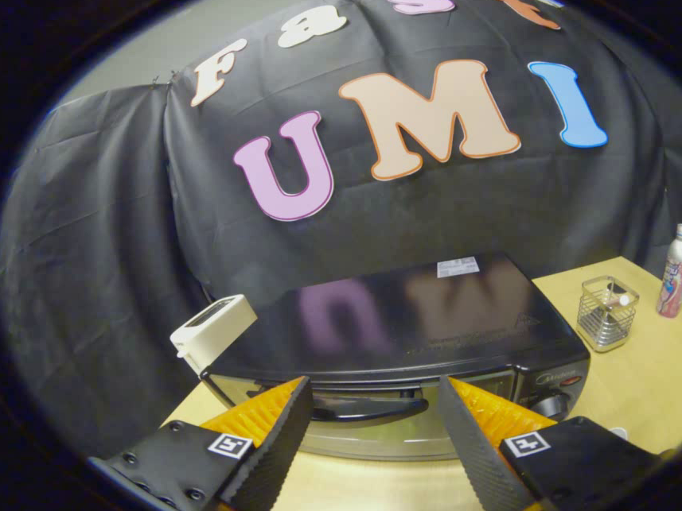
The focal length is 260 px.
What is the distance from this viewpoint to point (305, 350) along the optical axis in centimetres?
19.9

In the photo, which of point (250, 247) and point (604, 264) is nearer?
point (604, 264)

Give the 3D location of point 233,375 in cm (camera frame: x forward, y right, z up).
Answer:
(18.8, -9.7, -11.3)

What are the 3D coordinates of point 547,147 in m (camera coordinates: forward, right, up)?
(0.404, 0.445, 0.304)

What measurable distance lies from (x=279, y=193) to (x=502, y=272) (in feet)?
1.952

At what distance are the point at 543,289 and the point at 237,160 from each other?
880mm

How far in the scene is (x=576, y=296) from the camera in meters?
0.365

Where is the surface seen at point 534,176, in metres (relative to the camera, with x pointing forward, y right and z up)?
(0.445, 0.421, 0.223)

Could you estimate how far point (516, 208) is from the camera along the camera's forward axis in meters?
0.490

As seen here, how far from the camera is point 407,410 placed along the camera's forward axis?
119 mm

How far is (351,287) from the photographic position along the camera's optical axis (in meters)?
0.314

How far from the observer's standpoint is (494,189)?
49.4 cm

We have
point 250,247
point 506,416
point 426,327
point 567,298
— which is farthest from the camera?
point 250,247

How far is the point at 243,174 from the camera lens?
0.688m

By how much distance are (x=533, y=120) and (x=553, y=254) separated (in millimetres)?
386

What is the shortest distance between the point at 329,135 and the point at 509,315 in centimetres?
59.2

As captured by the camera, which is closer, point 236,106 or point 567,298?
point 567,298

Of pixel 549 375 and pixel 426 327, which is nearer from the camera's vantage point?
pixel 549 375

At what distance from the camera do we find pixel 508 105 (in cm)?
40.1

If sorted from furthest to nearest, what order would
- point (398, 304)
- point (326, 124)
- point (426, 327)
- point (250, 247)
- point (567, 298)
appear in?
point (250, 247) > point (326, 124) > point (567, 298) > point (398, 304) > point (426, 327)

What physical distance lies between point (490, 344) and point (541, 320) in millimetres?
45

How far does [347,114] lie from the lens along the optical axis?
0.539 meters

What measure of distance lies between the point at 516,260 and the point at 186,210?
0.989 meters
